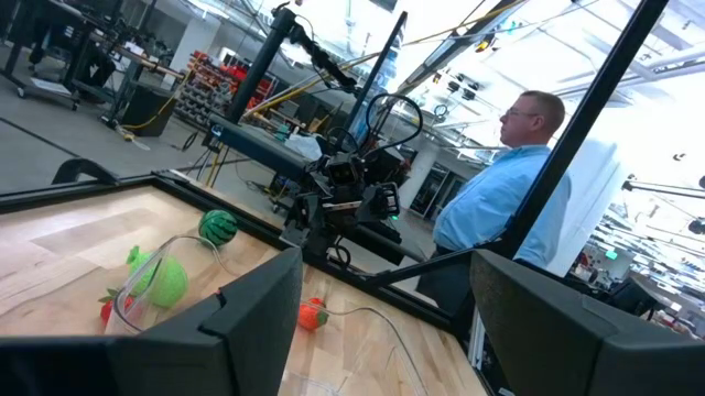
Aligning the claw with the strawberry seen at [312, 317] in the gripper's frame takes 62 mm to the left and 216 mm down.
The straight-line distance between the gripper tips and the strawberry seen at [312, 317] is 337 mm.
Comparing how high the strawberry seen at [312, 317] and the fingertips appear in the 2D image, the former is lower.
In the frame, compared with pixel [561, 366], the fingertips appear higher.
